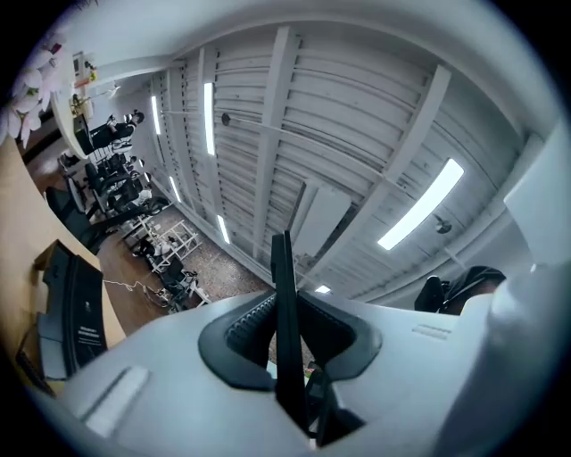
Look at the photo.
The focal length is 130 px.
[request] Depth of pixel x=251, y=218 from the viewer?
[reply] About 3.627 meters
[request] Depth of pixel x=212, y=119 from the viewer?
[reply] About 1.604 meters
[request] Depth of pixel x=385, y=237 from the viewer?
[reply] About 1.331 meters
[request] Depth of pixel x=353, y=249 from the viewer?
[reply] About 2.420 meters
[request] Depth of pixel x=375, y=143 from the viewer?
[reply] About 1.305 meters
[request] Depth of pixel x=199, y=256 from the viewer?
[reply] About 4.354 meters
